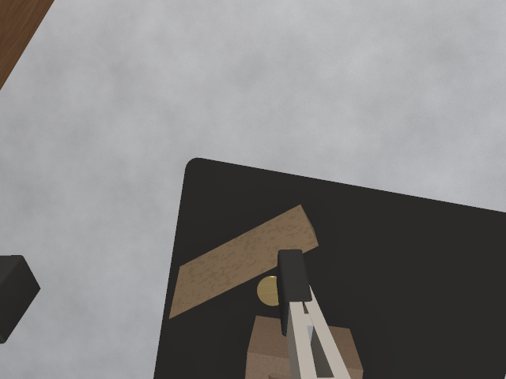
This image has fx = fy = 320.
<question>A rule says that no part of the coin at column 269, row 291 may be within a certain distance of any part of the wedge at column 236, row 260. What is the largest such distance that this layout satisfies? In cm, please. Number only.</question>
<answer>1.8</answer>
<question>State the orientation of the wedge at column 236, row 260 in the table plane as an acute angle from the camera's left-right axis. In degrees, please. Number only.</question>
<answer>29</answer>
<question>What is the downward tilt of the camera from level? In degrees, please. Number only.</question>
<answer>81</answer>
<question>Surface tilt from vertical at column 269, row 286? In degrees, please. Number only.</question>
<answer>90</answer>
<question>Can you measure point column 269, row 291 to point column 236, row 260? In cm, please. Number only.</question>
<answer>4.8</answer>
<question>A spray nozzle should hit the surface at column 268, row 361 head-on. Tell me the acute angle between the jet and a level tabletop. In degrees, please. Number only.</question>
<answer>89</answer>
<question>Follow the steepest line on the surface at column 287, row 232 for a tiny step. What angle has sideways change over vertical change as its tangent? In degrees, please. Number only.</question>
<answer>23</answer>
